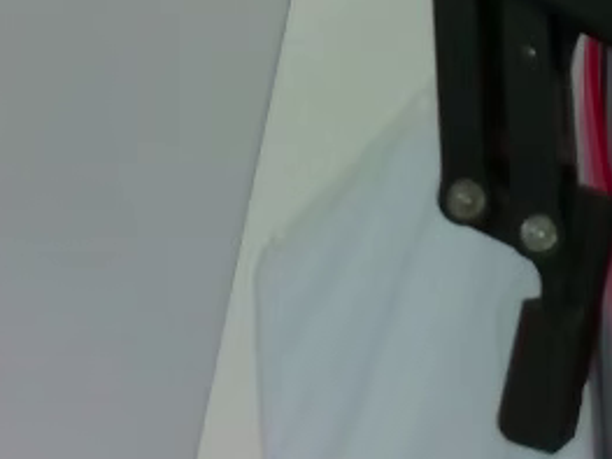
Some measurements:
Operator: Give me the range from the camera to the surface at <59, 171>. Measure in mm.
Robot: 471mm
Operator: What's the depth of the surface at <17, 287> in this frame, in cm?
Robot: 44.9cm
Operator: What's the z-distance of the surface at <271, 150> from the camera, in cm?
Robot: 53.8cm
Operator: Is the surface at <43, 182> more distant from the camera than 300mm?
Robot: yes
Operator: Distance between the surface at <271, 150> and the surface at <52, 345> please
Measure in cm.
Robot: 12.8cm
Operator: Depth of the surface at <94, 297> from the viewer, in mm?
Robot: 468mm
